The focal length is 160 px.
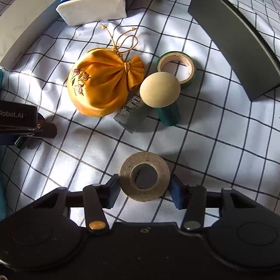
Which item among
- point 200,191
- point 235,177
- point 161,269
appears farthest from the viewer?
point 235,177

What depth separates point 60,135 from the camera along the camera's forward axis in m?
0.190

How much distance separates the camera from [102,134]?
0.616 feet

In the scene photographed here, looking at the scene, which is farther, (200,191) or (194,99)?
(194,99)

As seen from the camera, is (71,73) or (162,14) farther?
(162,14)

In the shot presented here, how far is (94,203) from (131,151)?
0.109 meters

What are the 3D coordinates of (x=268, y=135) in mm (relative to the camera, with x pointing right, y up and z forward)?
(153, 5, 148)

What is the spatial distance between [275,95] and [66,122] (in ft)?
0.908

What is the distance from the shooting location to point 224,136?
16.3cm

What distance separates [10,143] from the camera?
16.5cm

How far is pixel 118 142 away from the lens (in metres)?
0.184

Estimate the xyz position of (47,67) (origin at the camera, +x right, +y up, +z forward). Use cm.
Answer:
(-14.2, 11.1, 19.9)

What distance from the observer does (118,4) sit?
16.0 centimetres

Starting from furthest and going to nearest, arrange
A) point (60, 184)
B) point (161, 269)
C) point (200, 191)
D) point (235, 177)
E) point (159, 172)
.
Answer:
point (60, 184)
point (235, 177)
point (159, 172)
point (200, 191)
point (161, 269)

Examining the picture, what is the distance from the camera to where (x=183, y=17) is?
0.182m

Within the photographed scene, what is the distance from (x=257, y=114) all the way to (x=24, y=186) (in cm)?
31.7

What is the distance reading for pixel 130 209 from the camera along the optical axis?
159 mm

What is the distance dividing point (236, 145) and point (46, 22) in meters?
0.356

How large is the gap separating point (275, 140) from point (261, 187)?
0.197ft

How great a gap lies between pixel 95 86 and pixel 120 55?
0.151ft

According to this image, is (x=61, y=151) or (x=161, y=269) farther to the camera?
(x=61, y=151)

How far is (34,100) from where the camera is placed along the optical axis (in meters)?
0.201

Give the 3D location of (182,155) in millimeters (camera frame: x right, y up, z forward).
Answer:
(46, -17, 171)
